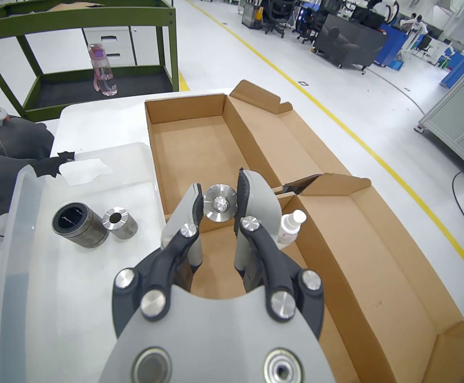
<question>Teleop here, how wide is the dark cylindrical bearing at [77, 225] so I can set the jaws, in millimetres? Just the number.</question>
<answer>55</answer>
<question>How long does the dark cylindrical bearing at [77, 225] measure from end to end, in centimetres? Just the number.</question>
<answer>8.3</answer>
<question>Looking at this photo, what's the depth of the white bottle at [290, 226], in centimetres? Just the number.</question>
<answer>20.9</answer>
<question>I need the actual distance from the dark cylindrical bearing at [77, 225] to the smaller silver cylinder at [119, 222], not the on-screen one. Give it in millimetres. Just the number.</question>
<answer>53</answer>
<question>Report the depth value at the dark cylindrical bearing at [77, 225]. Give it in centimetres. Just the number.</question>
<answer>23.8</answer>
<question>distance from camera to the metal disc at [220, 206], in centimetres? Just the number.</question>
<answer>12.2</answer>
